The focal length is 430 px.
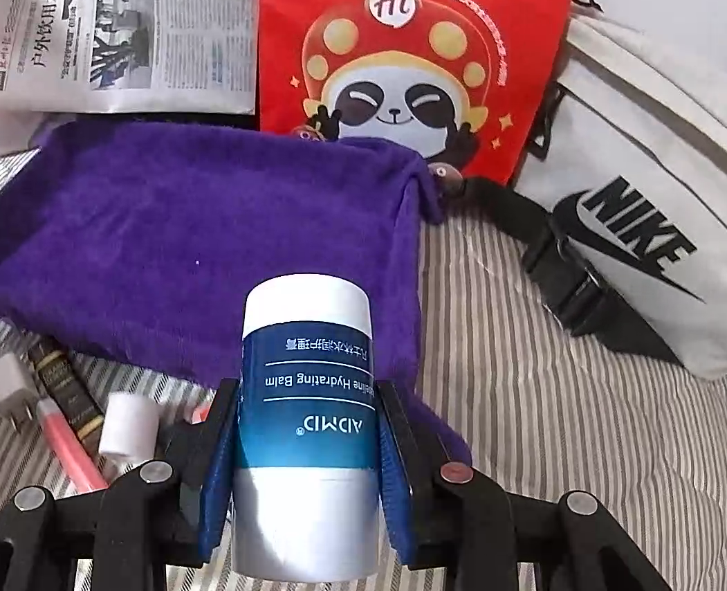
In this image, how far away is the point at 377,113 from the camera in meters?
0.315

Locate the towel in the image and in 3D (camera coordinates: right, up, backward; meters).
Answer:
(187, 256), at (-0.120, 0.027, -0.274)

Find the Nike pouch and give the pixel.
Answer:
(699, 228)

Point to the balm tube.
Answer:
[306,422]

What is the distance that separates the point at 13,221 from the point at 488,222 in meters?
0.400

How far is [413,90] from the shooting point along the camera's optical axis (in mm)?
297

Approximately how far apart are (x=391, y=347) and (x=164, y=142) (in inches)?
10.59

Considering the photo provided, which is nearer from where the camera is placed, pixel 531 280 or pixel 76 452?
pixel 76 452

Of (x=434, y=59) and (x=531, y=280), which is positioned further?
(x=531, y=280)

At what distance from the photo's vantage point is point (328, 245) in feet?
0.983

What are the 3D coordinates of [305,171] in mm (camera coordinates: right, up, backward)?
(-46, 100, -332)

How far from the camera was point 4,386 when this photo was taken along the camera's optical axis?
16.8cm

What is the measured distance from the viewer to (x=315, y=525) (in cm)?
8.1

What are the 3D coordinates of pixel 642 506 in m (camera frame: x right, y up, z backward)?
(0.183, -0.133, -0.205)

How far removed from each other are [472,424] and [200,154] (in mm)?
296

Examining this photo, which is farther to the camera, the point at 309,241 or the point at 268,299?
the point at 309,241

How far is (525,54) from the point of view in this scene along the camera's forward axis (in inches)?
10.37

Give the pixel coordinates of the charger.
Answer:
(11, 387)

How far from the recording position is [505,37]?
10.11 inches

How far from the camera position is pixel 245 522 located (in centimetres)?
8.3

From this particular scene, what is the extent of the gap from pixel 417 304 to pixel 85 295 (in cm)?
21.3
